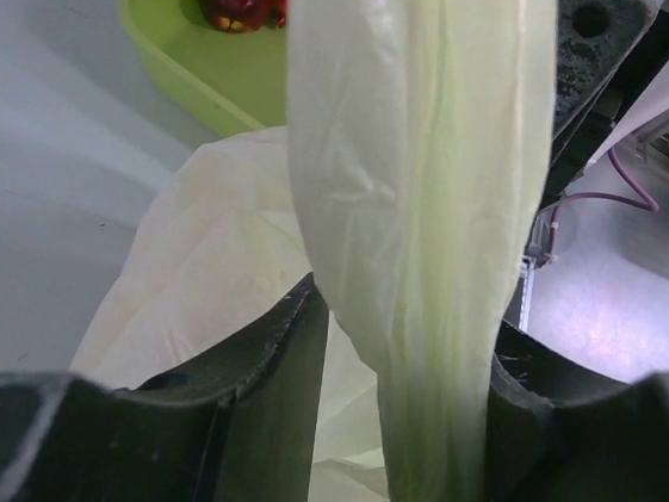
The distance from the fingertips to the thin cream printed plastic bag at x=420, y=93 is 2.9 in.
